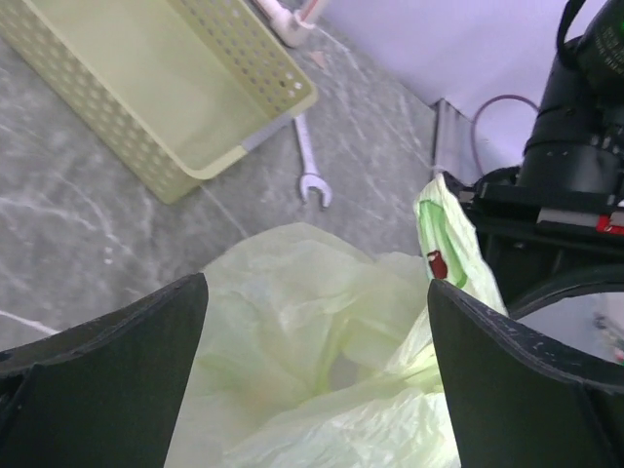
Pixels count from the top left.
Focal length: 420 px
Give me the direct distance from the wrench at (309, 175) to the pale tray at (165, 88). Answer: Approx. 19.3 cm.
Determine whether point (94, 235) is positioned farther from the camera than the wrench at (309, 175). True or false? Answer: False.
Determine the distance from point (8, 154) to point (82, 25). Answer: Approx. 16.8 cm.
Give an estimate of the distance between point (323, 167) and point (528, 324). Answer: Approx. 46.0 cm.
